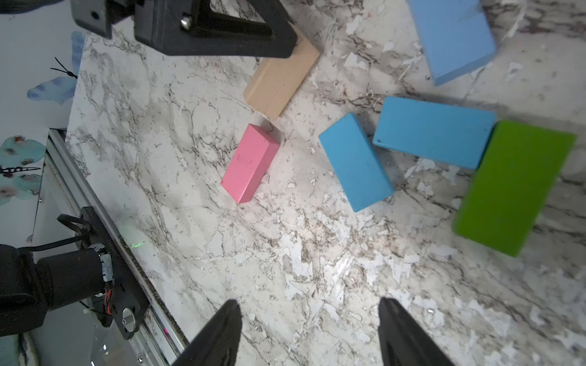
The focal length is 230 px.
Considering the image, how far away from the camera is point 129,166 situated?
32.6 cm

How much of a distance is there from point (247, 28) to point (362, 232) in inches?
5.81

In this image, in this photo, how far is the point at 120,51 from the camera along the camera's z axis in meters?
0.332

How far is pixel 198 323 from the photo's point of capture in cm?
25.9

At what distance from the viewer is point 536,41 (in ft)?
0.371

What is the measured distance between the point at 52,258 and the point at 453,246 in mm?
440

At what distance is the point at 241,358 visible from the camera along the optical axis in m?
0.227

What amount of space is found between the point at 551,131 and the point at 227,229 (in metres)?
0.239

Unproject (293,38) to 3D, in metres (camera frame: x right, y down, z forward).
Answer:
(0.001, -0.090, 0.153)

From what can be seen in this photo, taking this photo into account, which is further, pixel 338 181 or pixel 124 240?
pixel 124 240

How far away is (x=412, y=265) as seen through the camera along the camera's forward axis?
0.478ft

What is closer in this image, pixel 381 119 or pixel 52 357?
pixel 381 119

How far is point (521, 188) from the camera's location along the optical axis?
0.106m

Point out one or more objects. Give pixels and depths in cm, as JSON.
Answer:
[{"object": "pink block", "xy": [251, 163], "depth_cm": 19.5}]

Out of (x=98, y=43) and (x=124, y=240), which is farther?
(x=98, y=43)

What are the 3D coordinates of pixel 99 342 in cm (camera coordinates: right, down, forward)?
(-30.5, 23.7, 37.2)

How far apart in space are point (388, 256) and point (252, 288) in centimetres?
13.1

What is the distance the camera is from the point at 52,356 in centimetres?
47.9
